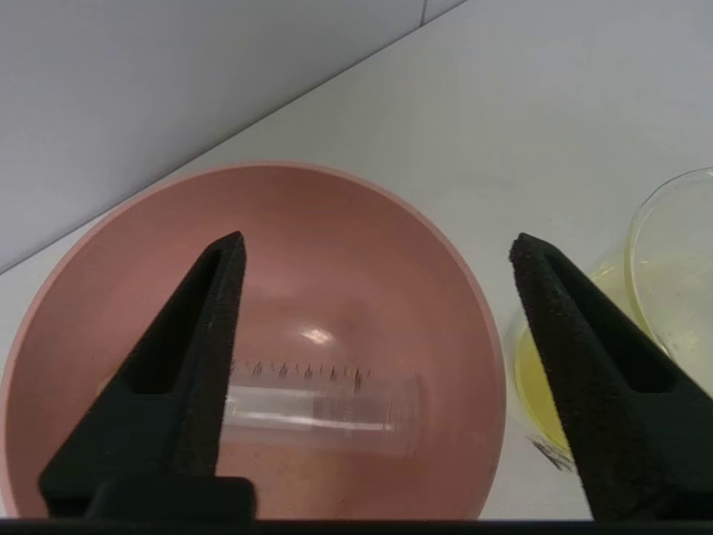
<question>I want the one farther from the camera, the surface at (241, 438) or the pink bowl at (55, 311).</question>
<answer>The surface at (241, 438).</answer>
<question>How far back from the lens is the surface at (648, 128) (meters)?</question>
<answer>0.289 meters.</answer>
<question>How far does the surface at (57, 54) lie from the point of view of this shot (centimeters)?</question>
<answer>17.1 centimeters.</answer>
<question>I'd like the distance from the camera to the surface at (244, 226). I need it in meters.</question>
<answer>0.187 meters.</answer>
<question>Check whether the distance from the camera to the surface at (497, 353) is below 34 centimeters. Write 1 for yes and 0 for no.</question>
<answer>1</answer>
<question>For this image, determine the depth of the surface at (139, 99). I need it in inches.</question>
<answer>8.3 inches.</answer>
